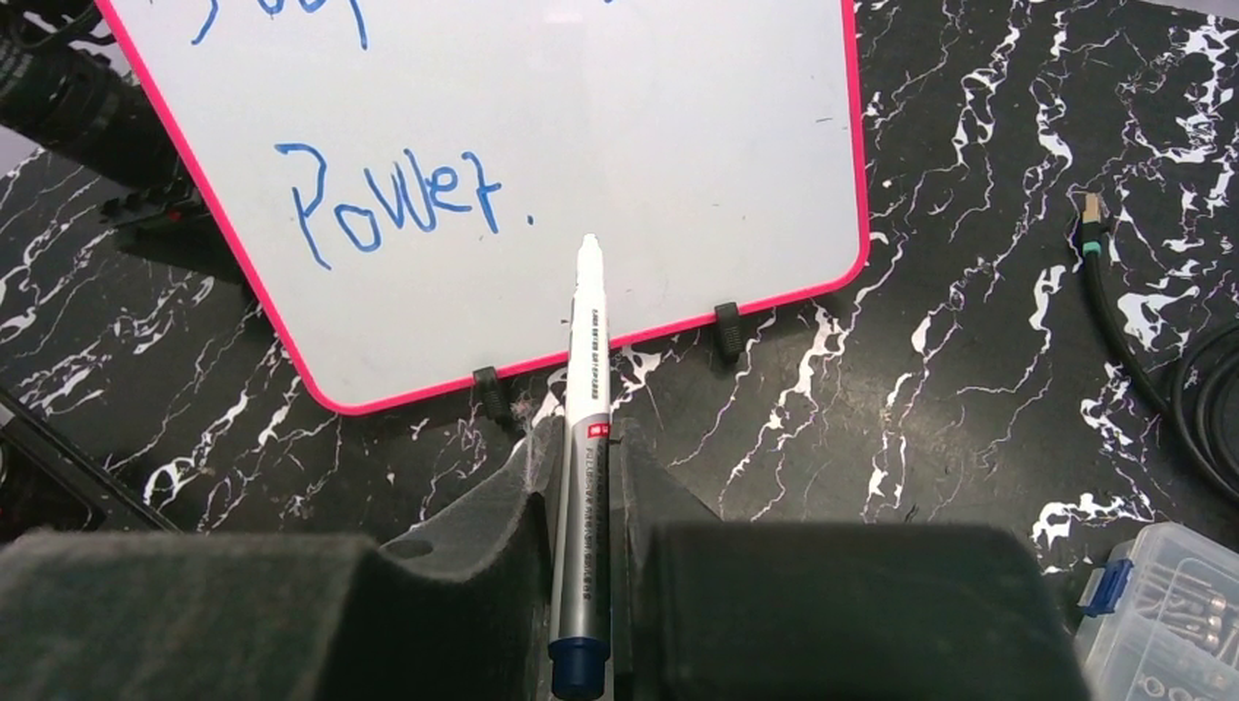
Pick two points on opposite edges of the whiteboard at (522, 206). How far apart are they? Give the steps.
Real size ≈ 35.6 cm
Endpoints: (211, 206), (865, 206)
Size in pixels = 865 - 211 = 654 px
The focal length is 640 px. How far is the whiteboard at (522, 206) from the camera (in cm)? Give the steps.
Distance = focal length × real size / size in pixels = 640 × 35.6 / 654 = 34.8 cm
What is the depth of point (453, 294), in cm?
36.4
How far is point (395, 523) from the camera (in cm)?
38.1
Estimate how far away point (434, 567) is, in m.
0.06
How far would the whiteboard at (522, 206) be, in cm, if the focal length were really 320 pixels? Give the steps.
Distance = focal length × real size / size in pixels = 320 × 35.6 / 654 = 17.4 cm
